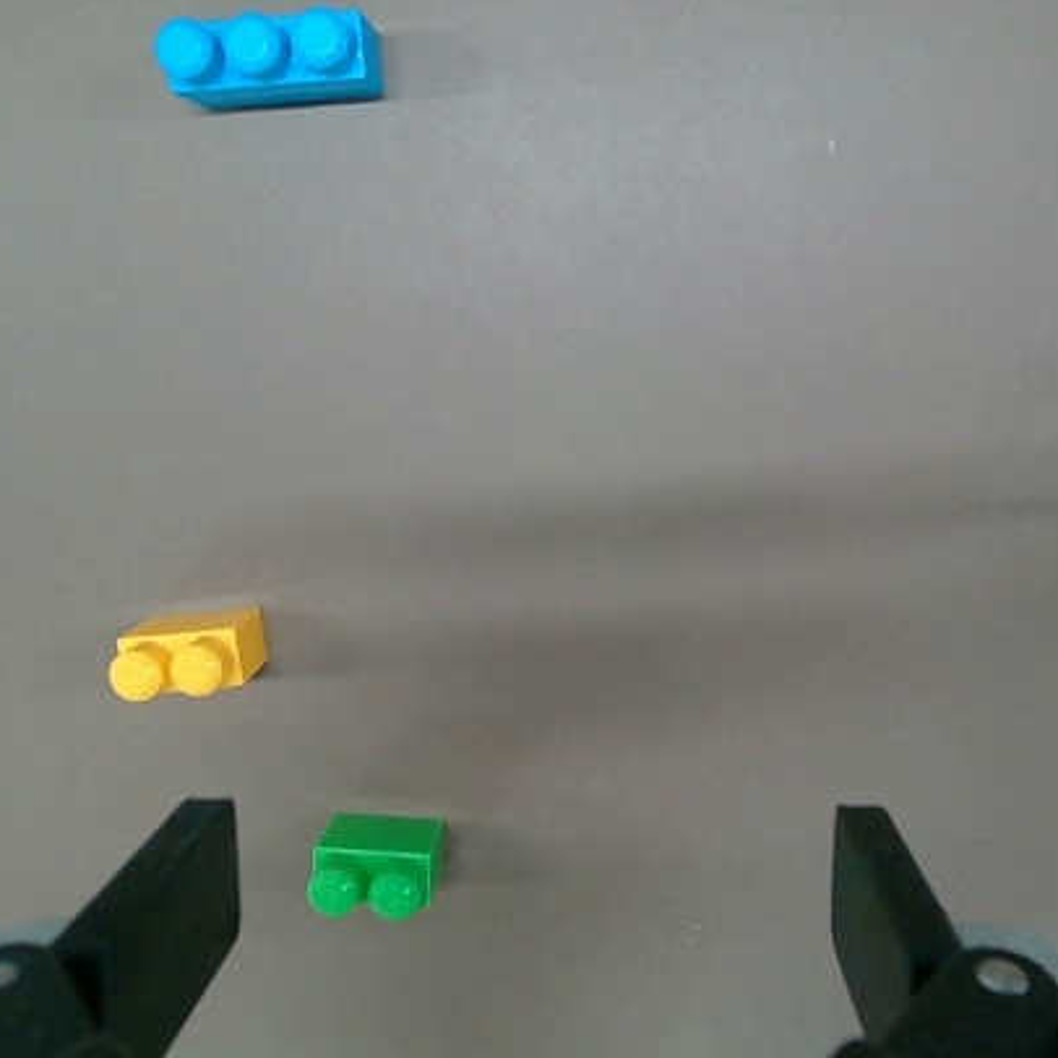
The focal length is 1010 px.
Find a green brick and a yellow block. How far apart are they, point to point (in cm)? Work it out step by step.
Green brick: at (379, 861), depth ≈ 52.7 cm
Yellow block: at (207, 652), depth ≈ 50.0 cm
Gap across the image ≈ 14.0 cm
Depth gap = 52.7 - 50.0 = 2.7 cm
Straight-line distance = √(gap across the image² + depth gap²) = √(14.0² + 2.7²) = 14.3 cm
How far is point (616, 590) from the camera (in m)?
0.545
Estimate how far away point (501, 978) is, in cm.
57.8
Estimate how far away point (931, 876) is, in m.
0.566
